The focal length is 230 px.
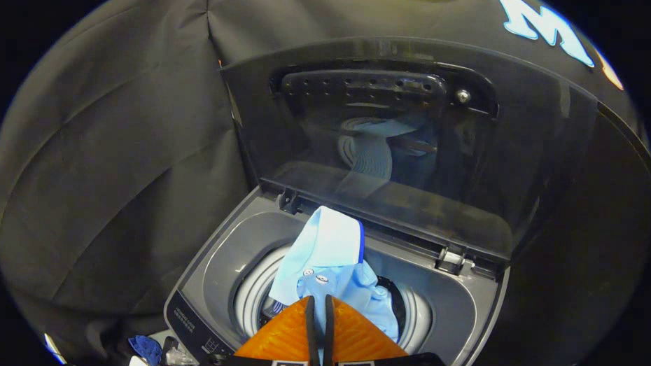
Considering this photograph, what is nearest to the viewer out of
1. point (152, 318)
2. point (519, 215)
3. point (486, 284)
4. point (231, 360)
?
point (231, 360)

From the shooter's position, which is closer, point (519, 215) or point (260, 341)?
point (260, 341)

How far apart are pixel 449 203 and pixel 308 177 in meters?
0.17

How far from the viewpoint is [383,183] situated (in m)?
0.23

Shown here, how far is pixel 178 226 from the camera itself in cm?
64.5

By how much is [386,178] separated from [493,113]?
0.13 metres

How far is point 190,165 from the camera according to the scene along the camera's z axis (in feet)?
2.06

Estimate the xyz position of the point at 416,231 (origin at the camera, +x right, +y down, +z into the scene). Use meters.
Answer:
(0.108, 0.064, 0.248)

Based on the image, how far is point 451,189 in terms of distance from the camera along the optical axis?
0.19m

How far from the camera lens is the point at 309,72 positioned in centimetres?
17.4

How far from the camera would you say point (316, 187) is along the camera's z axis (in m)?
0.29

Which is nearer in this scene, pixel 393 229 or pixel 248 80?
pixel 248 80

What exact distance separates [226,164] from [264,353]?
724 millimetres

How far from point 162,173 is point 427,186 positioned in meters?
0.69

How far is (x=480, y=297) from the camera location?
183 mm

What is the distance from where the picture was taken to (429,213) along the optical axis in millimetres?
228

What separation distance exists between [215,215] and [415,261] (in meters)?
0.69

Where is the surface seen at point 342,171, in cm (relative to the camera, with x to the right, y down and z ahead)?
(1.8, -1.5, 24.6)

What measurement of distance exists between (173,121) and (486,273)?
2.635ft

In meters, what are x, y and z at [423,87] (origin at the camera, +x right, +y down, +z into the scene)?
(0.066, -0.078, 0.135)

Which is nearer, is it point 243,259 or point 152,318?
point 243,259

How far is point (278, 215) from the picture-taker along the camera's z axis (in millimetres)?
326

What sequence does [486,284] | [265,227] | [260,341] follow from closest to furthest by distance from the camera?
[260,341] → [486,284] → [265,227]
